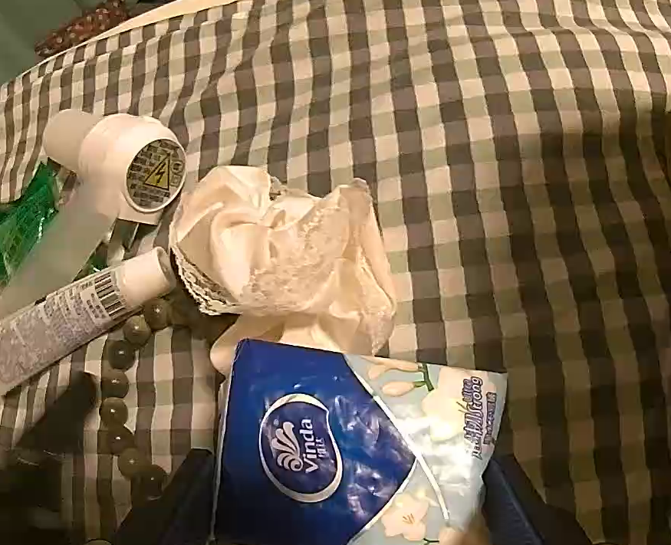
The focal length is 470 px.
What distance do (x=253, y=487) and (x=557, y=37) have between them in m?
0.221

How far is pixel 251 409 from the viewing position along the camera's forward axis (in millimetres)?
108

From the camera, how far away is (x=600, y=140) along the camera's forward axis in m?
0.170

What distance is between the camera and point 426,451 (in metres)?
0.104

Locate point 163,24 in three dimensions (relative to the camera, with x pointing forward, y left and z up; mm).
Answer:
(270, 114, 168)

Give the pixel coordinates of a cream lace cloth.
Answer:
[291,251]

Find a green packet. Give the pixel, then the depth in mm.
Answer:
(21, 219), 202 mm

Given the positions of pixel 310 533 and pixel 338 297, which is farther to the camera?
pixel 338 297

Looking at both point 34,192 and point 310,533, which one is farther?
point 34,192

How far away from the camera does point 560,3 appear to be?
19.6 centimetres

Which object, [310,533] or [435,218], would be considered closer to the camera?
[310,533]

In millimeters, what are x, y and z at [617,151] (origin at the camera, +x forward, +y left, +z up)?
(168, -116, 54)

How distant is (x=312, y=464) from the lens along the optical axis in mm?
103

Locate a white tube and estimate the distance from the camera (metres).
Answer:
(69, 327), 0.193 metres

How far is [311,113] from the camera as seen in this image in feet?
0.681

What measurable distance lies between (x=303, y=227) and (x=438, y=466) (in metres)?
0.080

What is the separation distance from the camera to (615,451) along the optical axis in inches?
5.07

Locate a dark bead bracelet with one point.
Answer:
[120,405]

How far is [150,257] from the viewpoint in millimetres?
190

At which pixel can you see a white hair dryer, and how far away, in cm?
(115, 159), 19.4 cm

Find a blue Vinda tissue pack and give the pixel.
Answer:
(346, 450)

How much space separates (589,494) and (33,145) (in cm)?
35.6

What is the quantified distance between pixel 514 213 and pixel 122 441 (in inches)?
7.08
